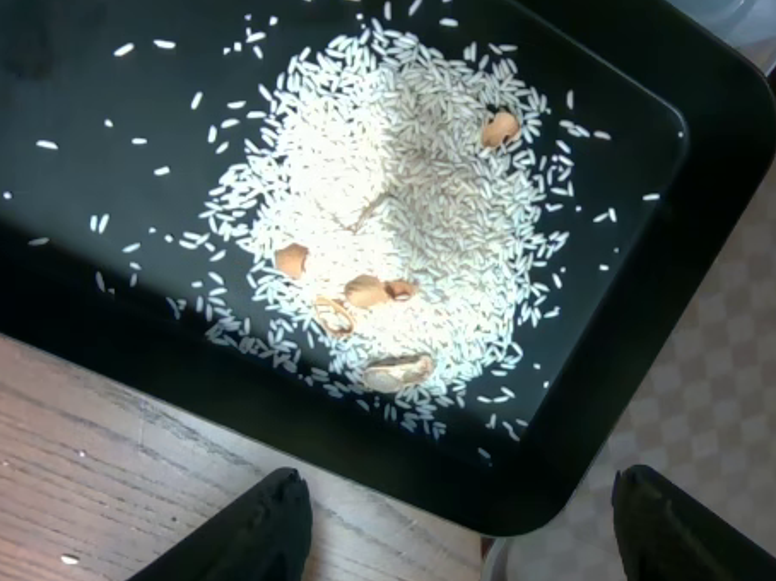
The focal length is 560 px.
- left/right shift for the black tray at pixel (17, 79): 148 mm to the left
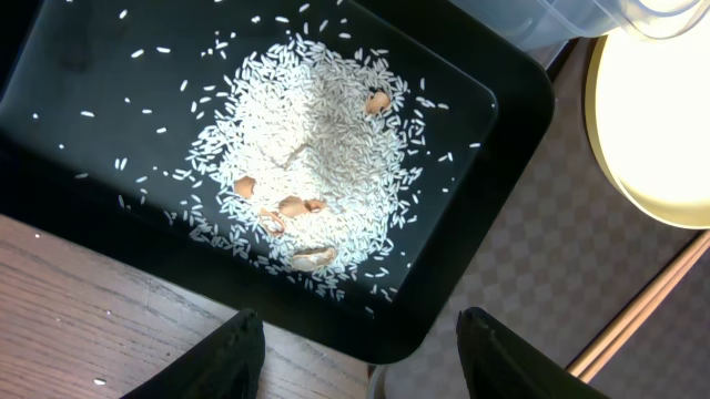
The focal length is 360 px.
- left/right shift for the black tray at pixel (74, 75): 150 mm to the left
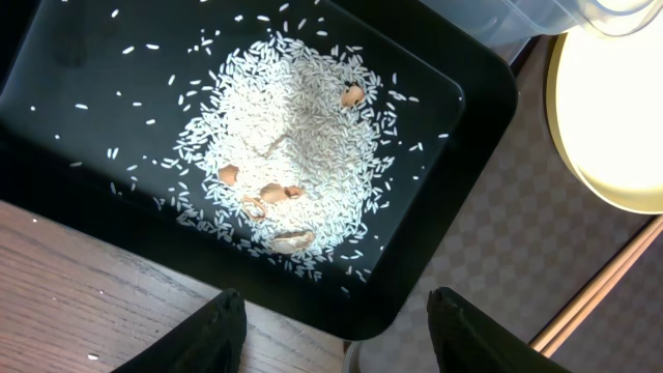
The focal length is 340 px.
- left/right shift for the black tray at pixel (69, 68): 150 mm to the left
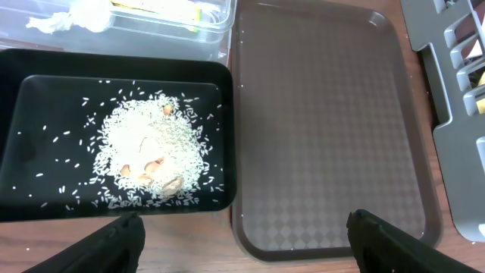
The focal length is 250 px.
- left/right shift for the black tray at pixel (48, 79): 249 mm to the left
